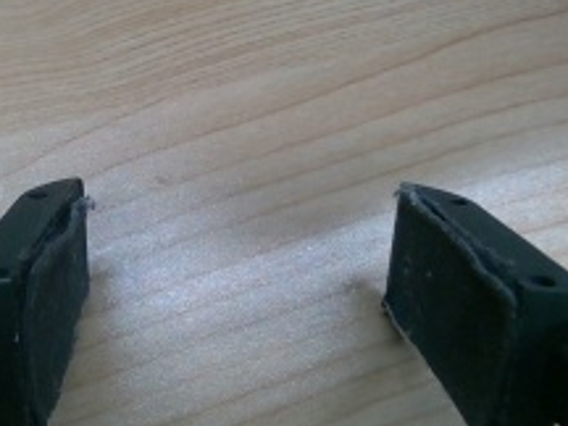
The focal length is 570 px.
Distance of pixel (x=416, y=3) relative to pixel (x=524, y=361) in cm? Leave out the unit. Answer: 11
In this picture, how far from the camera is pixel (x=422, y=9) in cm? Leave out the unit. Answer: 16
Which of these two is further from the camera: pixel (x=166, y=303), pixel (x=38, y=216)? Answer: pixel (x=166, y=303)
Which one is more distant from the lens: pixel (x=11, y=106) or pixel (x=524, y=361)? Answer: pixel (x=11, y=106)
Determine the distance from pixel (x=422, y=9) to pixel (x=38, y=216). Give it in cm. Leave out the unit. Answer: 12
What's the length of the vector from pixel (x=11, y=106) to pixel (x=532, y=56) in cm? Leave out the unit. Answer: 13
